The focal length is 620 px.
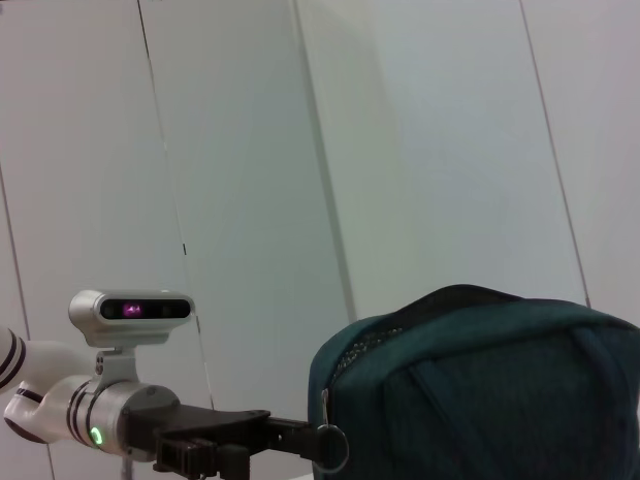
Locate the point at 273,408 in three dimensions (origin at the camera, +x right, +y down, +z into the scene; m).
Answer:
(-0.106, 0.379, 1.410)

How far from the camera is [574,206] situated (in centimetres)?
71.9

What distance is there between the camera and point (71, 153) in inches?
56.54

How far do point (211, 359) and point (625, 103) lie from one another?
103.2 cm

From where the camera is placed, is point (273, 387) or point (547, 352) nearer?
point (547, 352)

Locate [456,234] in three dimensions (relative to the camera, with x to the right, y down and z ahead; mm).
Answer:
(209, -8, 955)

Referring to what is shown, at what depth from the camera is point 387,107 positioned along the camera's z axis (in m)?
1.106

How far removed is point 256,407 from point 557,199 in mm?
893

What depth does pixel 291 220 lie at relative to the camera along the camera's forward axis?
4.863ft

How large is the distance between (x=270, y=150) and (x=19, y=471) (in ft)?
2.872

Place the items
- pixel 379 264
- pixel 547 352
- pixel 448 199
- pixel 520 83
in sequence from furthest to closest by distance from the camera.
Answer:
pixel 379 264 > pixel 448 199 > pixel 520 83 > pixel 547 352

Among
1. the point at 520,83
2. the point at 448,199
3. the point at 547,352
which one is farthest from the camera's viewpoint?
the point at 448,199

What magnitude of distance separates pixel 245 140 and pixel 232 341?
0.473 m

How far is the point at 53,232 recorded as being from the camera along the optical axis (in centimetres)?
140.4

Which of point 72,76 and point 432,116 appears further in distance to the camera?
point 72,76

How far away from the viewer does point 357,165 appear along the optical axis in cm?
126.9

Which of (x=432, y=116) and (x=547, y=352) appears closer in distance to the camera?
(x=547, y=352)

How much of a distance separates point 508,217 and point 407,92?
310mm

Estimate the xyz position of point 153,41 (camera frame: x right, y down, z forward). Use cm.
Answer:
(-39.4, -46.9, 149.6)

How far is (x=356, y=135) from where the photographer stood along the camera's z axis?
124.5cm

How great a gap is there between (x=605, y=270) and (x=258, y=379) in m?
0.898

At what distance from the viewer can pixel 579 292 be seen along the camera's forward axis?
734mm

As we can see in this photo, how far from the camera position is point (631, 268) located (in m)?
0.659
